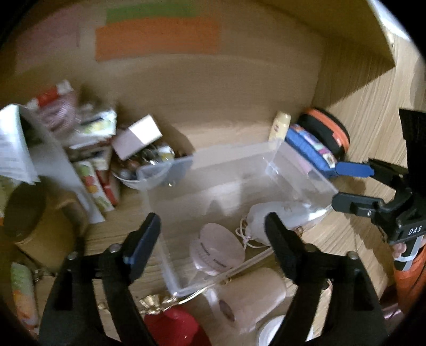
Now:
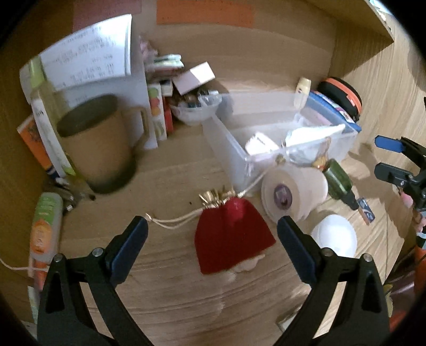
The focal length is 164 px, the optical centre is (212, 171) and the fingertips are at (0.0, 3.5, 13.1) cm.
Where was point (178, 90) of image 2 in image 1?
[119, 155]
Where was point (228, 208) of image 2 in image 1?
[169, 316]
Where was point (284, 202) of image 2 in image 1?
[228, 315]
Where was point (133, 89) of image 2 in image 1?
[60, 170]
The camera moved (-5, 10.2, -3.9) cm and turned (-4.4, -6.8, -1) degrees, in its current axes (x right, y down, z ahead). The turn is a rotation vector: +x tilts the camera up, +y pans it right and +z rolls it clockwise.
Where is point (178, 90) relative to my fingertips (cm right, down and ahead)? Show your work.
In image 1: (119, 155)
Lens distortion: too large to triangulate
Depth by eye ≈ 26.2 cm
Right of the camera ≈ -6.1 cm
Down from the camera ≈ -14.5 cm
From the fingertips = (right, down, depth) - fingertips = (-6.1, -14.5, 26.2) - (0.0, 3.5, 13.1) = (-6.1, -18.0, 13.1) cm
If I closed now, would that point be between the fingertips? no
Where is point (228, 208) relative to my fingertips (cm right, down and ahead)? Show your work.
In image 1: (169, 316)
Lens distortion: too large to triangulate
Depth by eye ≈ 17.0 cm
Right of the camera = (x - centre x) * depth / focal length = (228 - 212) * 17.0 / 164 = 1.7 cm
Down from the camera = (y - centre y) * depth / focal length = (208 - 171) * 17.0 / 164 = 3.8 cm
From the fingertips = (right, down, depth) - fingertips = (1.7, 3.8, 17.0) - (0.0, 3.5, 13.1) = (1.7, 0.3, 3.9) cm
If I closed now, would that point be between the fingertips? no
